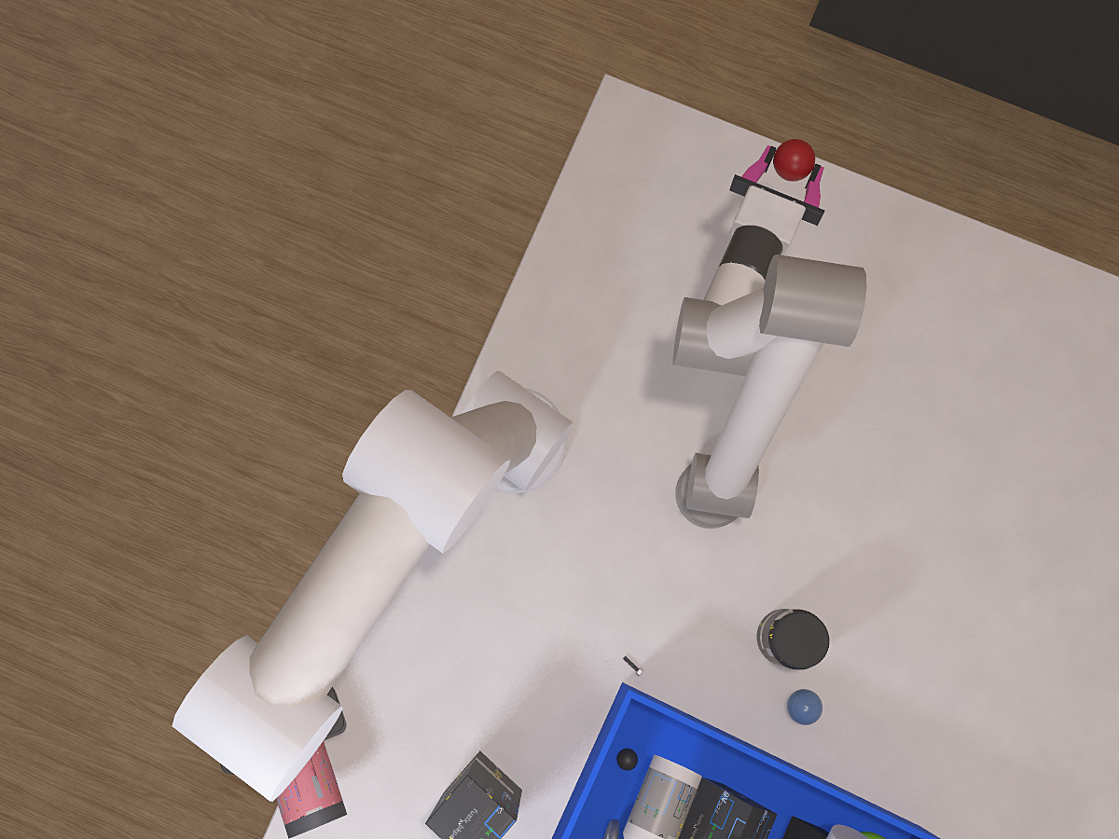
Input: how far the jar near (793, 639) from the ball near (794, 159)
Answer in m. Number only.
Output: 0.54
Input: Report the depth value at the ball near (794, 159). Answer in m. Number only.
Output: 1.10
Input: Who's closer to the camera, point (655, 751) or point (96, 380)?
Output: point (655, 751)
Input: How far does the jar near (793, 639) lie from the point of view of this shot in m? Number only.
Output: 1.26
